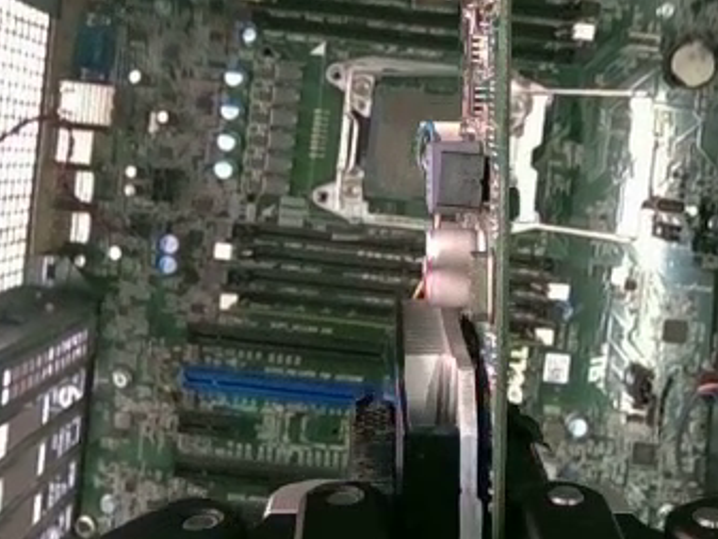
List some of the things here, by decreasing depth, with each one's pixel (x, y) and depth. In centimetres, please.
- blue PCI slot: [199, 380]; 38.0 cm
- black RAM slot: [420, 41]; 37.9 cm
- black RAM slot: [250, 273]; 37.6 cm

